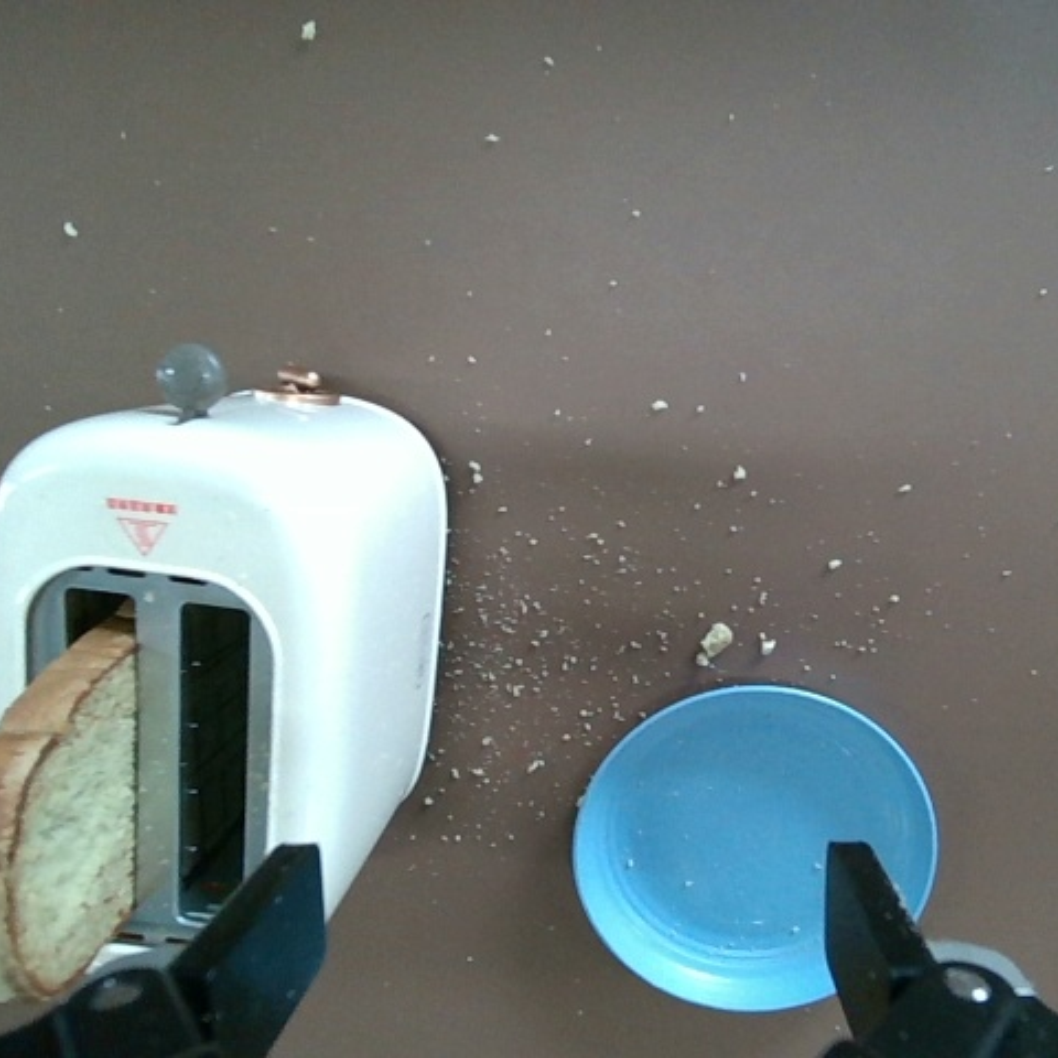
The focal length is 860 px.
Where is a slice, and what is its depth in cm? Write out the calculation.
Pixel: (38, 825)
Endpoints: (38, 675), (38, 997)
Size in the image = 997 - 675 = 322 px
Real size ≈ 10.1 cm
Distance = focal length × real size / size in the image = 860 × 10.1 / 322 = 27.0 cm
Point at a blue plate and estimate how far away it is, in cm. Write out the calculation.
Pixel: (708, 821)
Endpoints: (623, 962), (878, 727)
Size in the image = √((878 - 623)² + (962 - 727)²) = 347 px
Real size ≈ 19.5 cm
Distance = focal length × real size / size in the image = 860 × 19.5 / 347 = 48.3 cm
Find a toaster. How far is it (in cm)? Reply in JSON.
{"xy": [263, 523], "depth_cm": 28.6}
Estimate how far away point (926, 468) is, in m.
0.439
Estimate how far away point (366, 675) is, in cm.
33.4
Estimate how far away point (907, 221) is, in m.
0.414
